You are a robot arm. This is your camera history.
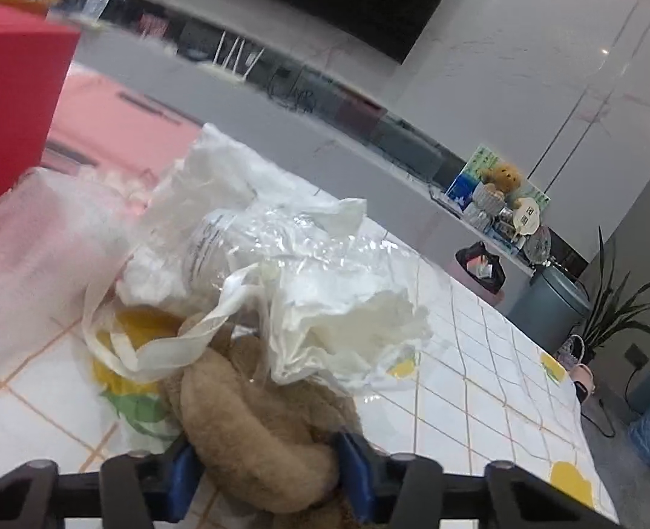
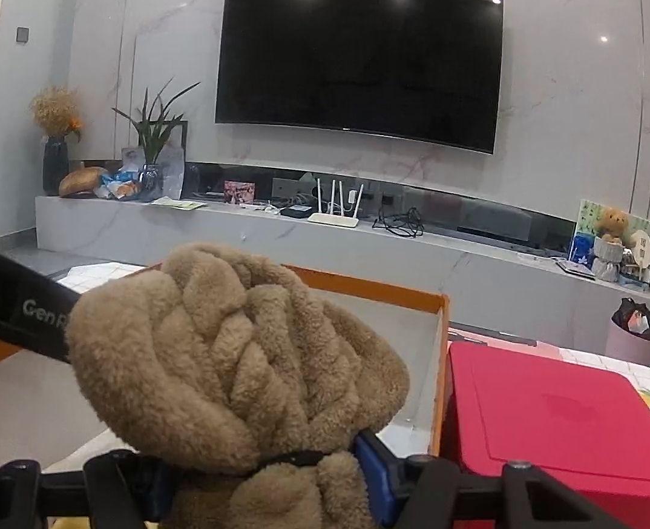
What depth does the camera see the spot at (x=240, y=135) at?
I'd say 2.03 meters.

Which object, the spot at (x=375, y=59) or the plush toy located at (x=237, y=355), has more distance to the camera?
The spot at (x=375, y=59) is further.

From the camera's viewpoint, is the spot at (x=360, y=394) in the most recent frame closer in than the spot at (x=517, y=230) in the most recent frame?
yes

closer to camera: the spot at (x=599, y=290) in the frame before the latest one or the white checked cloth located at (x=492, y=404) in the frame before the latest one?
The white checked cloth located at (x=492, y=404) in the frame before the latest one is closest.

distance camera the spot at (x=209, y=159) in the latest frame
That's 2.09 meters.

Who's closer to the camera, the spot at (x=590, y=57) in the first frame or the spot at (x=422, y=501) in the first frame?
The spot at (x=422, y=501) in the first frame, by the look of it.

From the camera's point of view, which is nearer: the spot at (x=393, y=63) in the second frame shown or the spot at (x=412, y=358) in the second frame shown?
The spot at (x=412, y=358) in the second frame shown is in front.

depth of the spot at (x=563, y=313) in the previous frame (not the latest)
Estimated at 1.46 meters.

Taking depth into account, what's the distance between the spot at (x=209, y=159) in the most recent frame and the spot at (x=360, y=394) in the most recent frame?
Looks like 2.12 meters.

